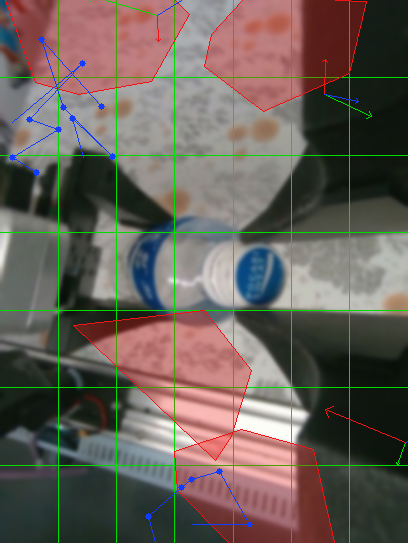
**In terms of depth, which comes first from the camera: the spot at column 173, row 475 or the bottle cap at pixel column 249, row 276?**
the bottle cap at pixel column 249, row 276

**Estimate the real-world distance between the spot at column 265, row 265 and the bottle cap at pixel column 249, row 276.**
0.9 cm

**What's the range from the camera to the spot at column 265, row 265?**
14.2 cm

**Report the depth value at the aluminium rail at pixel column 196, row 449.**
42.6 cm

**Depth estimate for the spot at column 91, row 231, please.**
20.6 cm

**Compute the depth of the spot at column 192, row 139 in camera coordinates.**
53.4 cm

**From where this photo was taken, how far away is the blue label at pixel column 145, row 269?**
18.1 cm

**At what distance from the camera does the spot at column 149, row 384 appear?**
46.5 cm

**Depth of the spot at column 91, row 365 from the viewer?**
49.2 cm

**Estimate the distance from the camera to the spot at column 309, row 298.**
43.0 cm

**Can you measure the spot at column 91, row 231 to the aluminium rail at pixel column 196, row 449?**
34.2 cm

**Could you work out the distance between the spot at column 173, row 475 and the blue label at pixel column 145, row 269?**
36.1 cm

